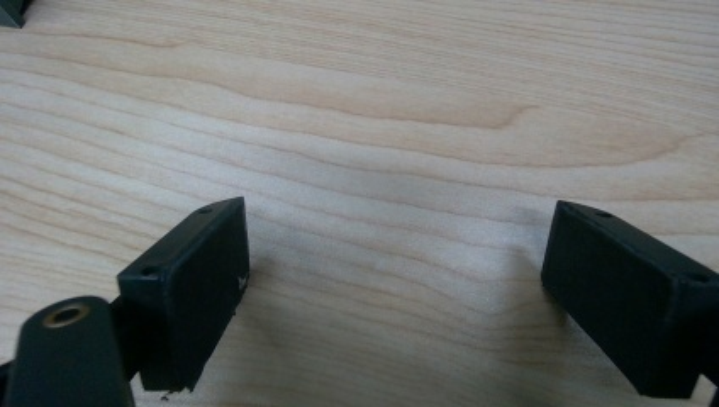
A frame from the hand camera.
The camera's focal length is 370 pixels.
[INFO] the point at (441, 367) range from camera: 0.09m
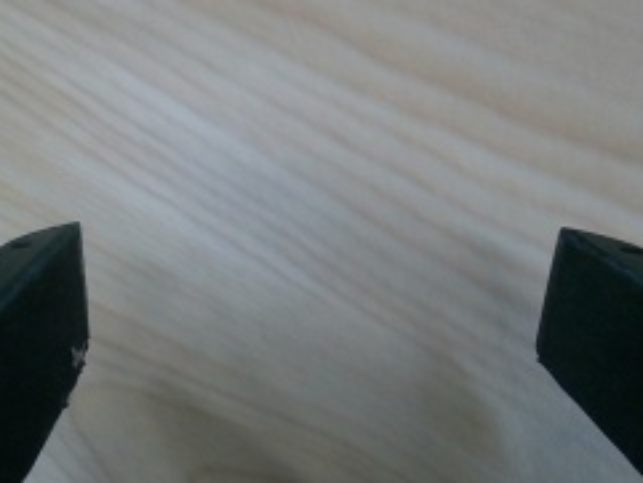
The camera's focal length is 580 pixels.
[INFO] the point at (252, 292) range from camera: 0.13m
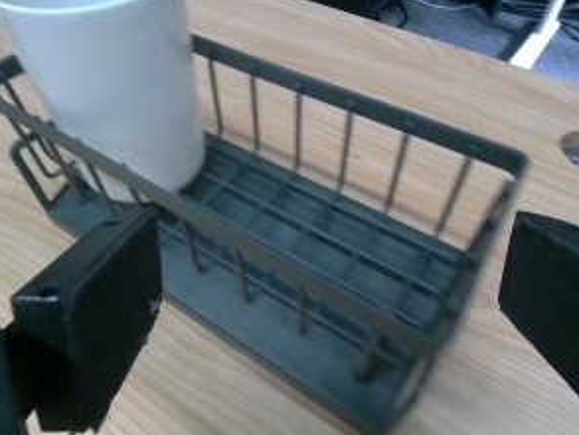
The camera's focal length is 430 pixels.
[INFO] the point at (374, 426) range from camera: 0.18m
